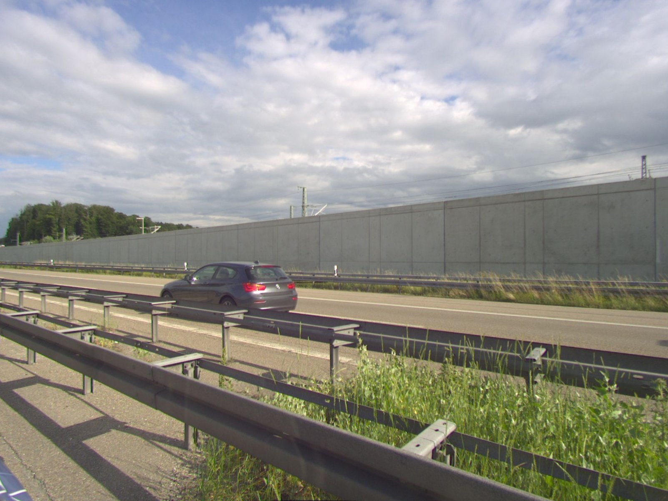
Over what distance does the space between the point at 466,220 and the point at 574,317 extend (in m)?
13.5

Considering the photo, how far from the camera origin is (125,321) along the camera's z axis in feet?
31.9

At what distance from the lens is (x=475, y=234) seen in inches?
968

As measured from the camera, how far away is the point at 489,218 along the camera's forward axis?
24.1m

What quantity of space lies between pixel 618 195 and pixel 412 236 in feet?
35.8

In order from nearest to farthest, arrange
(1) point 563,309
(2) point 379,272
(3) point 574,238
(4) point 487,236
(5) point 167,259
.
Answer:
1. (1) point 563,309
2. (3) point 574,238
3. (4) point 487,236
4. (2) point 379,272
5. (5) point 167,259

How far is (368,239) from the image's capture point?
29.2 m

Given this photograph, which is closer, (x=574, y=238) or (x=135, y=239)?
(x=574, y=238)

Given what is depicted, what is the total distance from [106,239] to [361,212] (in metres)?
39.6

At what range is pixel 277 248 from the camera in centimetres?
3481

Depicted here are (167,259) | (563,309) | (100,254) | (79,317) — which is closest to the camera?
(79,317)

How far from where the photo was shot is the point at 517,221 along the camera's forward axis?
23.2 meters

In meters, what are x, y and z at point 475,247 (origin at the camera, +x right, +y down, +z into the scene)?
(8.16, -0.15, 24.58)

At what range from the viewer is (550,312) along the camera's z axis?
1304cm

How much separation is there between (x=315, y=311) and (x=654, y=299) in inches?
527

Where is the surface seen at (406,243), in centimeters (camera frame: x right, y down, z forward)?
(471, -47, 2731)

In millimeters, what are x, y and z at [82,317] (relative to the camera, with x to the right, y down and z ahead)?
(-6607, 1698, 10633)

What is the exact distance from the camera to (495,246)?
2384 centimetres

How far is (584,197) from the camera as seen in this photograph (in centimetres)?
2126

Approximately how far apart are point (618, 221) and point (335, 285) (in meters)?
18.6

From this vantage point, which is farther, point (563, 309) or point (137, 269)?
point (137, 269)

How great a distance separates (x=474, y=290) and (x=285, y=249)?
18.7m

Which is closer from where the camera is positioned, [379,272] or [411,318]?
[411,318]
